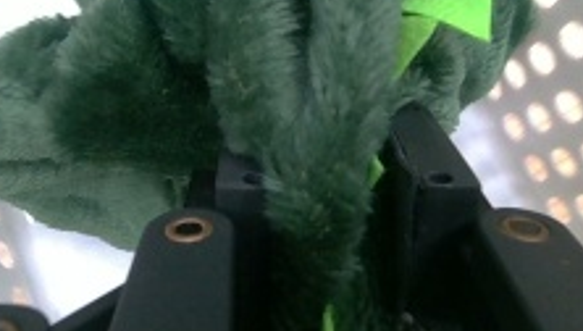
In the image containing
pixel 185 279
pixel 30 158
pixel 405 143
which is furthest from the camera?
pixel 30 158

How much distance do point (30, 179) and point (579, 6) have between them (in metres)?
0.124

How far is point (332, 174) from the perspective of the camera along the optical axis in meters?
0.076

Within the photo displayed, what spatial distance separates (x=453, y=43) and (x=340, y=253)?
40 mm

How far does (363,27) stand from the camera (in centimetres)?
7.3

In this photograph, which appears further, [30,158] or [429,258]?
[30,158]

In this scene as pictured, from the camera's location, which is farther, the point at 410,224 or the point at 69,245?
the point at 69,245

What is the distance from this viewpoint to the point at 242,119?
80mm

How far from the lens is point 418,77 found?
0.315 feet

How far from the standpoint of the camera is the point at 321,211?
7.7 cm

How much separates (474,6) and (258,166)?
43mm

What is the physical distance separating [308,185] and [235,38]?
0.88 inches

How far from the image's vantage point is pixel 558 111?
0.154 meters

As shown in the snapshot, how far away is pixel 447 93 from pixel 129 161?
57 mm

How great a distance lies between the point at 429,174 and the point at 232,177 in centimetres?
2.7

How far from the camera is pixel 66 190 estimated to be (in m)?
0.117

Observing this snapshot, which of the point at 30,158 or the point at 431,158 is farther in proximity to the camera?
the point at 30,158

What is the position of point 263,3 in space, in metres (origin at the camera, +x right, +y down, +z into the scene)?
(-0.004, -0.022, 0.074)

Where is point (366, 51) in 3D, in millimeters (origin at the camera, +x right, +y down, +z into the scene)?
(10, -15, 73)

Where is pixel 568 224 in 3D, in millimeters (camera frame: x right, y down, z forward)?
(82, 17, 175)

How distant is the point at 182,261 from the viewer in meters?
0.067

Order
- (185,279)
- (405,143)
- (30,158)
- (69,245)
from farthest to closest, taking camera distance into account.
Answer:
(69,245) → (30,158) → (405,143) → (185,279)

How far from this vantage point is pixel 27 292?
6.79 inches
